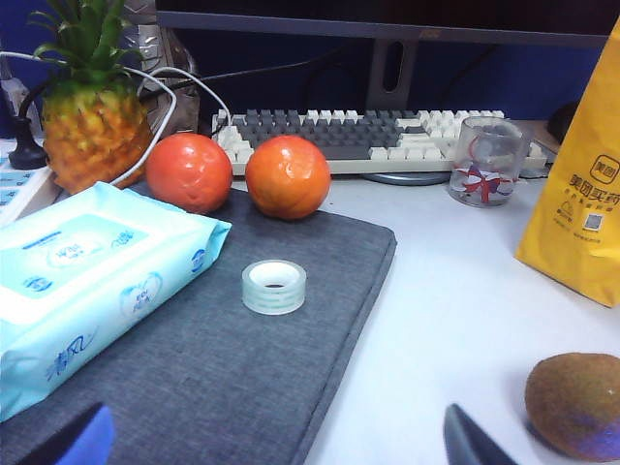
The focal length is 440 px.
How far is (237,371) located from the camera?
259 mm

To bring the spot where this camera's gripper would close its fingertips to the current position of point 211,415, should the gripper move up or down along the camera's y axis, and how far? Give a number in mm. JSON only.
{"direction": "down", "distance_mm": 58}

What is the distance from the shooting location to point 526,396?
0.858 ft

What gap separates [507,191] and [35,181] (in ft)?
1.652

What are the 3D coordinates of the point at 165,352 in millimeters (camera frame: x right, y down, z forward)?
(-93, 72, 267)

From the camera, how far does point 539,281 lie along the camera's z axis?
1.320ft

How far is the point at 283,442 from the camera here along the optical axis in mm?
223

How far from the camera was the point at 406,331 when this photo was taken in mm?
333

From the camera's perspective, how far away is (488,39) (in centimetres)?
54.0

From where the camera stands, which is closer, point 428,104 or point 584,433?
point 584,433

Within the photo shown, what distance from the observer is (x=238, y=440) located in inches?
8.72

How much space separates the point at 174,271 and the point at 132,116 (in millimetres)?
216

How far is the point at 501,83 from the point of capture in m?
0.718

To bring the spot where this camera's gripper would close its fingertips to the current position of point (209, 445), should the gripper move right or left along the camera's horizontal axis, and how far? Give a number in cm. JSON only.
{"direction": "left", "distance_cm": 4.4}

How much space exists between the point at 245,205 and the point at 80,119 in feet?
0.559

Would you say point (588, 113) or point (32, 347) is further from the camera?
point (588, 113)

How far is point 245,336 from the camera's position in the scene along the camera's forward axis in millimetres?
285

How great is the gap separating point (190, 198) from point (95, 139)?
0.120 metres

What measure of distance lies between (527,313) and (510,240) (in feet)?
0.389

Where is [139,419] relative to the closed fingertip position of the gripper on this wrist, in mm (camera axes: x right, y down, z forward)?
(-82, 58, 132)

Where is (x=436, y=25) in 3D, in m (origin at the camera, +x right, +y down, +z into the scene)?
(0.139, -0.245, 0.519)

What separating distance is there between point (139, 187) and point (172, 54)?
0.185 m

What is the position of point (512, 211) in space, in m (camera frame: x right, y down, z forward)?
(0.229, -0.026, 0.519)

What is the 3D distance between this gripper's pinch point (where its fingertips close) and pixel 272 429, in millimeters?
148

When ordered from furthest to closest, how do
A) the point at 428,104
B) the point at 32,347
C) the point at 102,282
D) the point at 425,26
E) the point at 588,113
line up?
1. the point at 428,104
2. the point at 425,26
3. the point at 588,113
4. the point at 102,282
5. the point at 32,347

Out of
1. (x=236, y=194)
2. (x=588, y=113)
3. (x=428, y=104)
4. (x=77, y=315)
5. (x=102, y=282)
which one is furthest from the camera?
(x=428, y=104)
